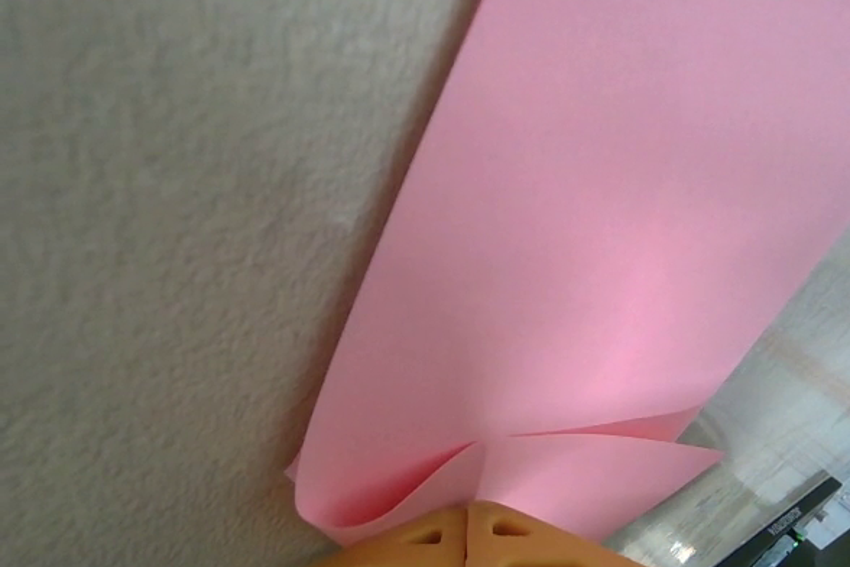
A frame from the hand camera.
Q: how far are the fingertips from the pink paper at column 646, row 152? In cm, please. 6.4
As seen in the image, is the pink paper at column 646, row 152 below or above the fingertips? above
